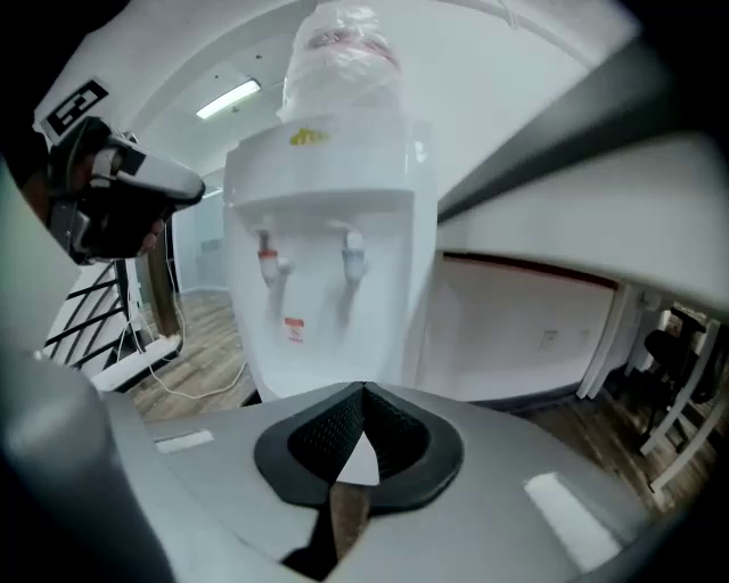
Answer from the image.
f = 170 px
Query: How far does the surface at (294, 382) sit from the surface at (396, 334)?
A. 8.2 inches B. 30.8 inches C. 15.9 inches D. 4.3 inches
Result: A.
Query: Could you tell me how far apart the surface at (393, 312) and the surface at (512, 191) really are?
A. 30.1 inches B. 7.5 inches C. 60.2 inches D. 15.1 inches
Result: B.
Query: Is the distance from the camera to the surface at (396, 334) smaller than the distance from the camera to the surface at (230, 343)?
A. Yes B. No
Result: A.
Query: Which is the closer of the two, the surface at (416, 318) or the surface at (512, 191)?
A. the surface at (512, 191) B. the surface at (416, 318)
Result: A.
Query: How far is the surface at (393, 312) from where the picture was taken?
A. 9.4 inches B. 4.6 inches C. 19.2 inches
Result: A.
Query: does the surface at (319, 161) sit further than 3.3 inches away from the lens
A. No B. Yes
Result: B.
Query: In three-dimensional space, how far apart are the surface at (319, 161) and the surface at (230, 343)?
A. 58.3 inches B. 86.7 inches
Result: A.
